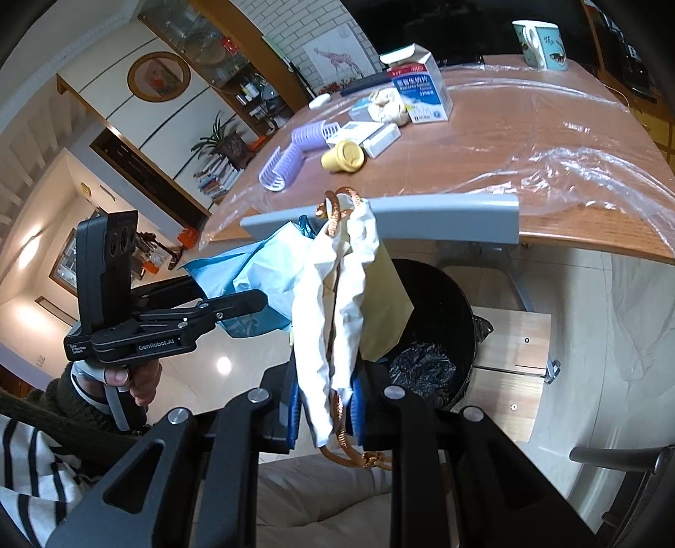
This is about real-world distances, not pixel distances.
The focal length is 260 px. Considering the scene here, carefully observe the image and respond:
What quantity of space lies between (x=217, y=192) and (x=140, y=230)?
206.6 cm

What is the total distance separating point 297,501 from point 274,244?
0.33 m

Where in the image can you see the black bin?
[439,312]

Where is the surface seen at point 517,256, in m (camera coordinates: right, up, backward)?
(0.757, 0.108, -0.829)

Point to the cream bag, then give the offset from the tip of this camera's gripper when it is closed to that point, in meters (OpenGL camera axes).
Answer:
(333,304), offset (0.001, 0.029, 0.038)

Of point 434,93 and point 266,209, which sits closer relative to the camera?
point 434,93

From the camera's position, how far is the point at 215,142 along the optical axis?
1.59 meters

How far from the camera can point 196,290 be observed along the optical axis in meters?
0.23

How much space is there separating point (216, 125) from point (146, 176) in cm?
157.5

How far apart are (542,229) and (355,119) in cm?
29.6

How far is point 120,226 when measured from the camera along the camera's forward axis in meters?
0.16

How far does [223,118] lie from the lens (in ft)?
5.40

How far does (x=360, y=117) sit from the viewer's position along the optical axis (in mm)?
307

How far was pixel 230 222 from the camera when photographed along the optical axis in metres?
0.36

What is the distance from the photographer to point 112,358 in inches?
4.83

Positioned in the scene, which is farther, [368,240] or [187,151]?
[187,151]

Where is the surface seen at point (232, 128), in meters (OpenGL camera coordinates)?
(-0.770, 1.247, -1.723)

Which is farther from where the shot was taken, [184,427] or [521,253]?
[521,253]

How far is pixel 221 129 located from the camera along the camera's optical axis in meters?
1.64
